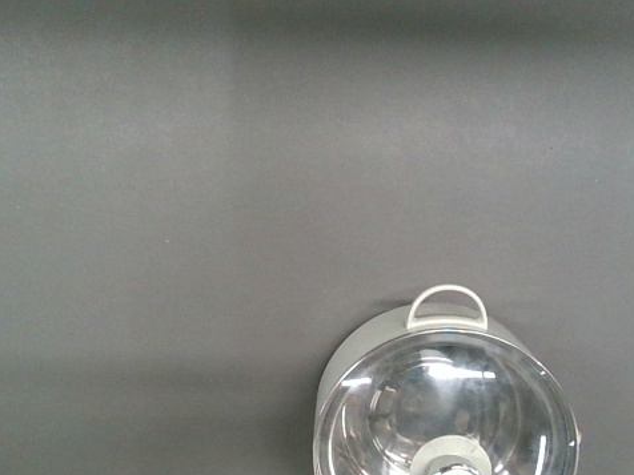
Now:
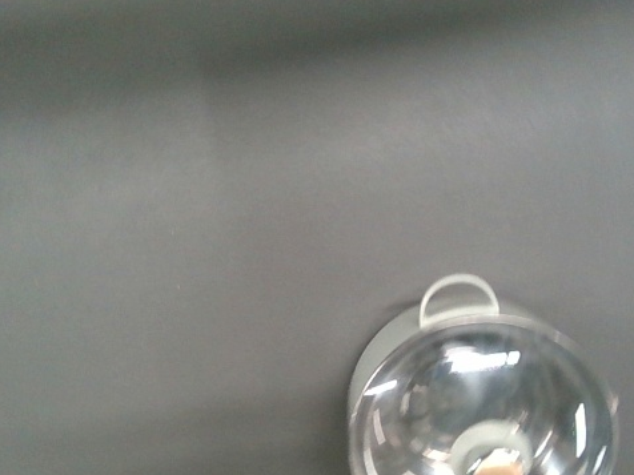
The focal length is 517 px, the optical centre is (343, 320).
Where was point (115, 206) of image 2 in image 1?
[116, 146]
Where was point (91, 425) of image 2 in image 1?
[50, 366]
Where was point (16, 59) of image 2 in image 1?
out of view
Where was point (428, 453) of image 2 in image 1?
[389, 453]
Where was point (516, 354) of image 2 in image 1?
[492, 372]
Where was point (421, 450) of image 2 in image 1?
[383, 449]
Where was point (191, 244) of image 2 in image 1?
[188, 200]
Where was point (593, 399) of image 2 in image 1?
[559, 430]
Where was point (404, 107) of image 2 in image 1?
[430, 105]
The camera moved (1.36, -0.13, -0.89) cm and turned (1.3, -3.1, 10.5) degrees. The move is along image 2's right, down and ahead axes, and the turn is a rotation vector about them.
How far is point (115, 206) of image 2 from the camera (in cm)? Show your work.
Same point in image 1: (116, 146)
Lens distortion: small
Without the rotation = (116, 146) rotated by (-1.3, 3.1, -10.5) degrees = (124, 203)
Parallax in x = 124 − 115 = 9 px, too small to triangulate
Depth by eye ≈ 56.6 cm
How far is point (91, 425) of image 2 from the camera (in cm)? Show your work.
Same point in image 1: (50, 366)
Lens distortion: small
Without the rotation = (50, 366) rotated by (-1.3, 3.1, -10.5) degrees = (99, 425)
Parallax in x = 99 − 91 = 8 px, too small to triangulate
Depth by eye ≈ 60.9 cm
